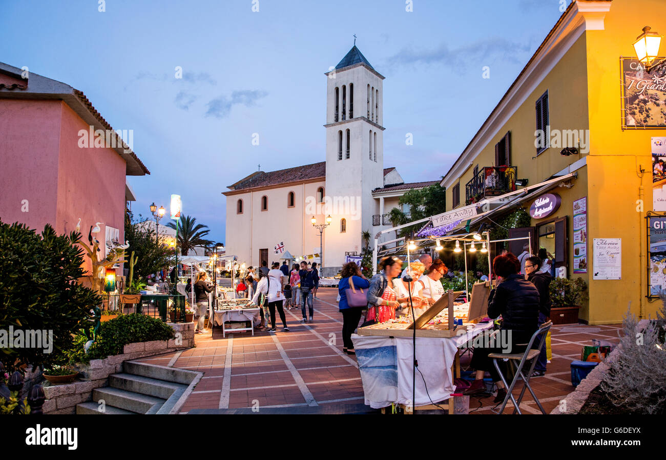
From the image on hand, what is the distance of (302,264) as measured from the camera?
15.0 m

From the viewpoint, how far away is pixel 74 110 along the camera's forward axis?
1211 centimetres

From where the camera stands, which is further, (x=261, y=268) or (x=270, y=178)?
(x=270, y=178)

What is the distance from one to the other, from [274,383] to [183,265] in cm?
2128

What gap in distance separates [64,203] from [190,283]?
572 centimetres

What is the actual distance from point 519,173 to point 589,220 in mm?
4952

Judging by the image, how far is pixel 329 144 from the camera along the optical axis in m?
43.9

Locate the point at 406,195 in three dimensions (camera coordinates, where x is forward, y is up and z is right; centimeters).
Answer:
(3672, 270, 579)

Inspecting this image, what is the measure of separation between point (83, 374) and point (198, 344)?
265 cm

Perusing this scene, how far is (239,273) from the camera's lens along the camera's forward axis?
103ft

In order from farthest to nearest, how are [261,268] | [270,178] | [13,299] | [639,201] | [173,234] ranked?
[270,178] → [173,234] → [261,268] → [639,201] → [13,299]

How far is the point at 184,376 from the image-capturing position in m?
6.92

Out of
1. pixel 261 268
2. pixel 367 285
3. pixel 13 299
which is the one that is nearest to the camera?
pixel 13 299

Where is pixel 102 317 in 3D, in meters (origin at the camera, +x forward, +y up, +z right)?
(9.66, -1.81, -4.78)

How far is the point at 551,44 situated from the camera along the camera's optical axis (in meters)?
12.0

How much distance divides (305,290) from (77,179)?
697cm

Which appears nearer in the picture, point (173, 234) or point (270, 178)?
point (173, 234)

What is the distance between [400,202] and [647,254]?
29.8m

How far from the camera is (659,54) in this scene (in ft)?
35.8

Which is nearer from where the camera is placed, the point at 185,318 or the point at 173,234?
the point at 185,318

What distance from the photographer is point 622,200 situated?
1058 centimetres

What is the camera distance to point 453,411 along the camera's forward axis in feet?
14.3
